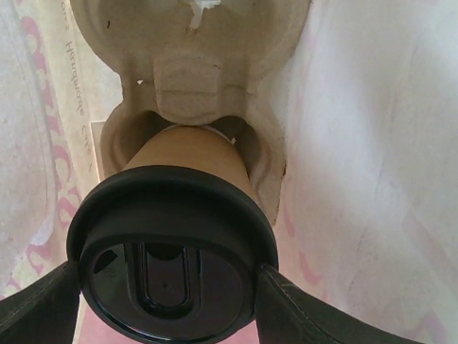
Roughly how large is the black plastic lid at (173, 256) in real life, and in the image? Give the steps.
True size ~ 7.3 cm
Edges: (78, 212), (254, 295)
Size in pixels = sqrt((254 - 78)**2 + (295 - 212)**2) = 195 px
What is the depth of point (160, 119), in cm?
23.4
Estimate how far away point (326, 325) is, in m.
0.08
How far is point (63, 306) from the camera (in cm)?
12.3
